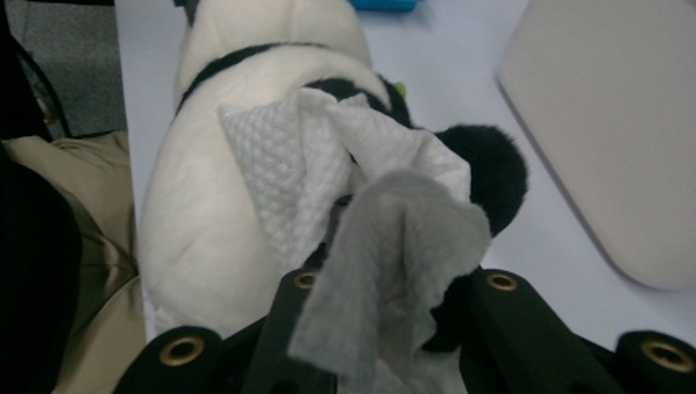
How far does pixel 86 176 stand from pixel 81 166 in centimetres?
1.3

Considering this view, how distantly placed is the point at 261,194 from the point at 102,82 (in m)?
1.423

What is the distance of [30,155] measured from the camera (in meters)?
0.360

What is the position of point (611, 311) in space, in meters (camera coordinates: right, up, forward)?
(0.179, -0.078, 0.241)

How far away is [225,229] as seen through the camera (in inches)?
4.40

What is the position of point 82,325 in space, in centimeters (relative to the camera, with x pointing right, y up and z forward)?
(-23.0, -11.2, 30.7)

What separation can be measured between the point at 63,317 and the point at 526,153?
413 millimetres

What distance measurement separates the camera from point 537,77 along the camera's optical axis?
0.960ft

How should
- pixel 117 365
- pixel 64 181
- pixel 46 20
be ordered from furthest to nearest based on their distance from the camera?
pixel 46 20
pixel 64 181
pixel 117 365

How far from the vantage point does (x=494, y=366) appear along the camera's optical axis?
0.193 feet

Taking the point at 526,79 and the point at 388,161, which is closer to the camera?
the point at 388,161

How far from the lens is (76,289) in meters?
0.308

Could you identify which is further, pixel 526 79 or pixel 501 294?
pixel 526 79

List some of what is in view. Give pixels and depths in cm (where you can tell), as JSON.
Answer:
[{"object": "white wet wipe", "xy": [386, 247], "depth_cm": 8.3}, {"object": "black ear", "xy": [489, 176]}]

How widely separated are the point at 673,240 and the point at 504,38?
10.86 inches

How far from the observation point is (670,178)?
0.675 ft

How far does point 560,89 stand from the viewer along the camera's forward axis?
27.1 centimetres

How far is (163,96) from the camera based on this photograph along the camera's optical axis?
0.299m
